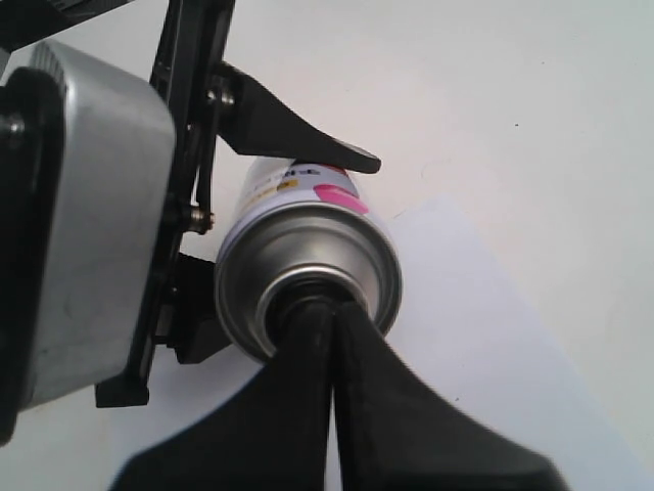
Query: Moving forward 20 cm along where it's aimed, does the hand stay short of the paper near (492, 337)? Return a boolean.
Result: false
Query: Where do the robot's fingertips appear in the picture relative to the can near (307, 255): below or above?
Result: below
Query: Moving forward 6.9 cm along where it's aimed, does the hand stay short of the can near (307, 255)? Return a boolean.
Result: false
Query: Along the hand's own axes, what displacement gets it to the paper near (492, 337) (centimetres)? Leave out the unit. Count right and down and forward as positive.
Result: (8.1, 6.5, 11.2)
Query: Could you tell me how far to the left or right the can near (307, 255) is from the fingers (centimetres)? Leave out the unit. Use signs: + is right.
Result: -0.7
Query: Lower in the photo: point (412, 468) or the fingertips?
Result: point (412, 468)
